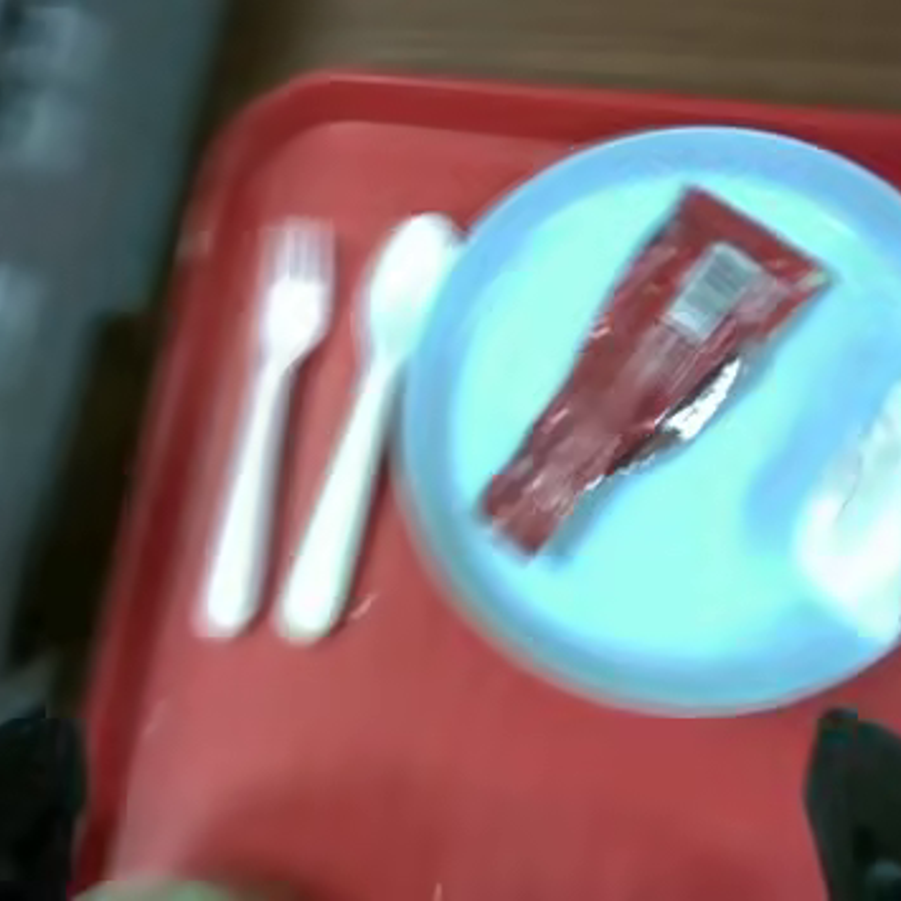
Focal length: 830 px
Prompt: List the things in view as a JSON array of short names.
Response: ["red tray", "light blue plate", "red wrapper", "white fork", "white spoon", "crumpled white item", "dark gripper fingers"]

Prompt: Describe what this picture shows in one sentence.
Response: A red tray holds a white fork and spoon beside a light blue plate with a red wrapper and a crumpled white item on it, with dark gripper fingers at the lower edges.

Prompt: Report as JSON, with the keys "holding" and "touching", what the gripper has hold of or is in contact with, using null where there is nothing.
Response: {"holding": null, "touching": null}

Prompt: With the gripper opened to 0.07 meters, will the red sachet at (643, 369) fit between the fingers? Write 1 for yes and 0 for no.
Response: 1

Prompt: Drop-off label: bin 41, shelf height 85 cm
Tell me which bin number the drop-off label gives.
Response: The drop-off label gives bin 41.

